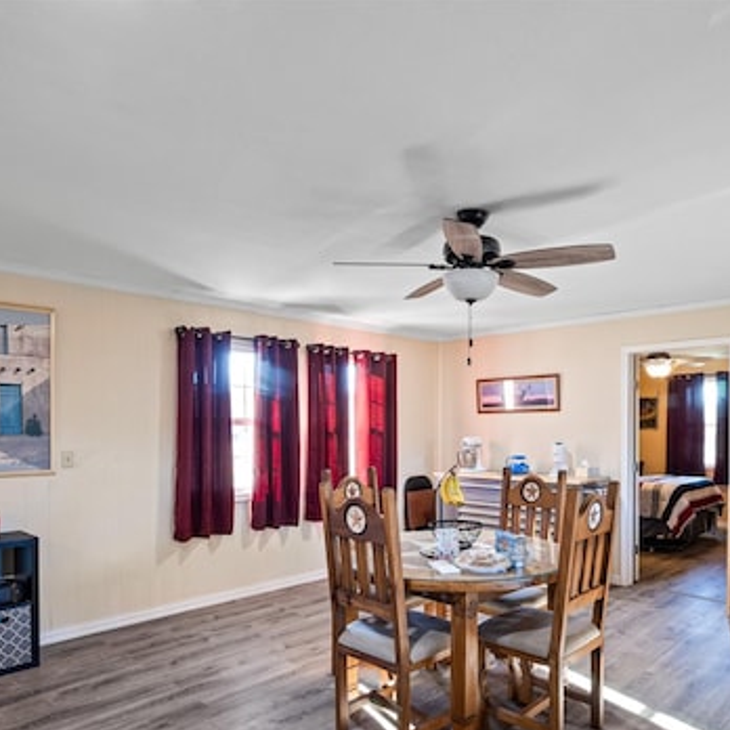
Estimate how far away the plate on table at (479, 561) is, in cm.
268.9
